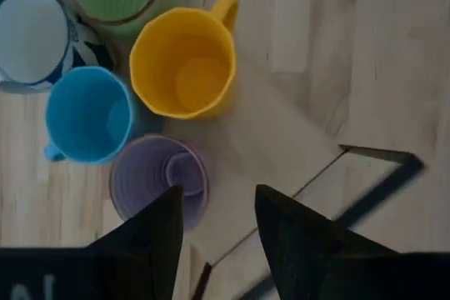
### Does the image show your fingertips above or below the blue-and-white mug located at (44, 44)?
below

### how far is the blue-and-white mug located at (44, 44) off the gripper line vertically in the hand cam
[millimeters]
64 up

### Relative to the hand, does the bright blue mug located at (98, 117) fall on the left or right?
left

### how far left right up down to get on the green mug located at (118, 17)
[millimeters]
77 to the left; 84 up

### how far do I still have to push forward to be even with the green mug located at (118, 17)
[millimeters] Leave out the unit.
147

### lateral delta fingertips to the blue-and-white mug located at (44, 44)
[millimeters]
140 to the left

